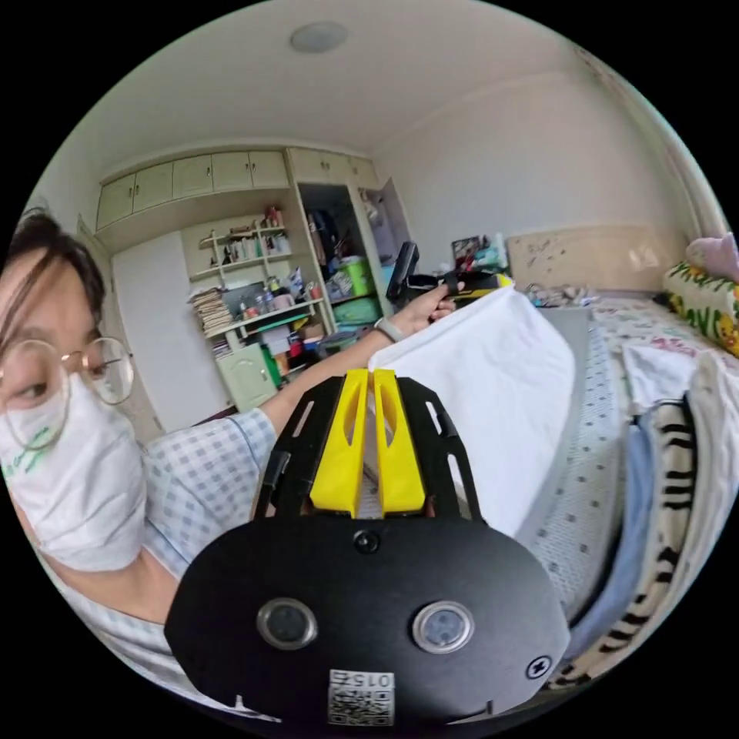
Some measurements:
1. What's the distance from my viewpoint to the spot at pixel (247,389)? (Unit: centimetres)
167 centimeters.
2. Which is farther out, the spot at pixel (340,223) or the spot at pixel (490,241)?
The spot at pixel (340,223).
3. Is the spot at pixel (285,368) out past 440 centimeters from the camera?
No.
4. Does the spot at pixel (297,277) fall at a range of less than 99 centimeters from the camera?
No.
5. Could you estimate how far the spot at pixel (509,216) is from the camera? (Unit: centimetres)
146 centimeters.
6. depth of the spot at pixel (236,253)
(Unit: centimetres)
173 centimeters.
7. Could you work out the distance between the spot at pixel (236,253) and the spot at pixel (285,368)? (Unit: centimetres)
129 centimeters.
